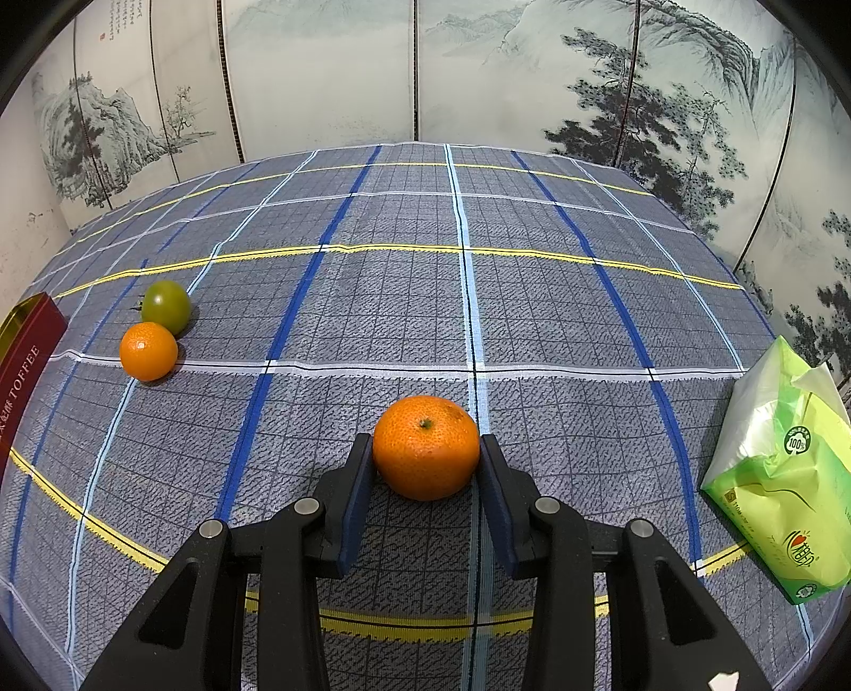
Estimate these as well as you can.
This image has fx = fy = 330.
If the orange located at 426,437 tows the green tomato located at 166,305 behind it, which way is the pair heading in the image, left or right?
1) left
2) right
2
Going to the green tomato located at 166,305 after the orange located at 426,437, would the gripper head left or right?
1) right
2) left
2
